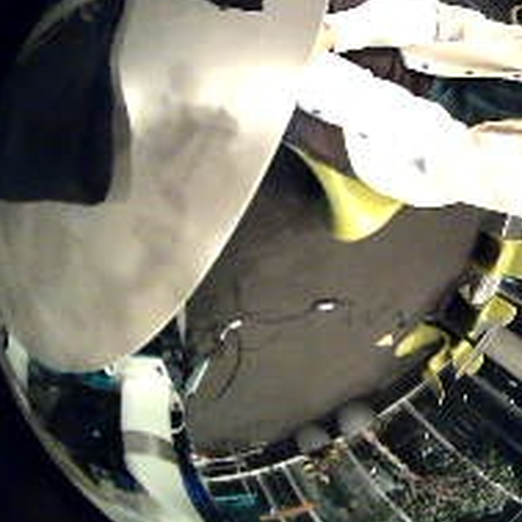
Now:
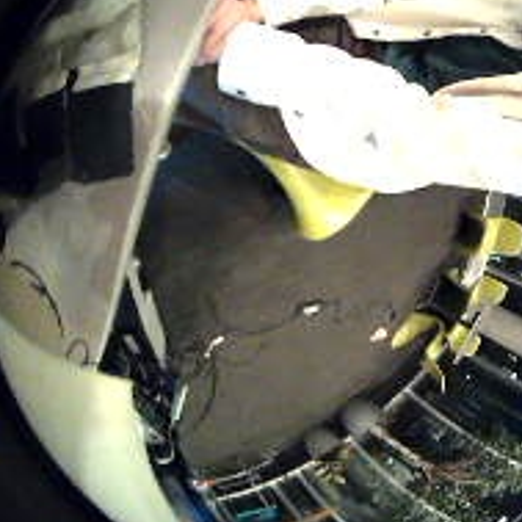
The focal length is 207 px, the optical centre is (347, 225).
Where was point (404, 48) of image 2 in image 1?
[447, 82]
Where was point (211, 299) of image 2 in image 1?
[236, 284]
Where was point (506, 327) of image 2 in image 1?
[511, 350]
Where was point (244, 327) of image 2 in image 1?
[262, 315]
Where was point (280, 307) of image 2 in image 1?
[298, 301]
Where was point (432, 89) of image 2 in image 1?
[469, 123]
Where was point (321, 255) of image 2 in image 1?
[344, 257]
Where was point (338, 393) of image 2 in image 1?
[337, 393]
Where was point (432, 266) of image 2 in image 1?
[445, 281]
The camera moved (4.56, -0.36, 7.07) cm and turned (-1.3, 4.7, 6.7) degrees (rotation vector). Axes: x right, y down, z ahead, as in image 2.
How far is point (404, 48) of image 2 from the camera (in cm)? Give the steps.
Match in image 1: (447, 82)
Lens distortion: too large to triangulate
Depth ~ 33.3 cm
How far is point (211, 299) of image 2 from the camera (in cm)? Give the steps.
Match in image 1: (236, 284)
Lens distortion: too large to triangulate
Depth ~ 86.9 cm
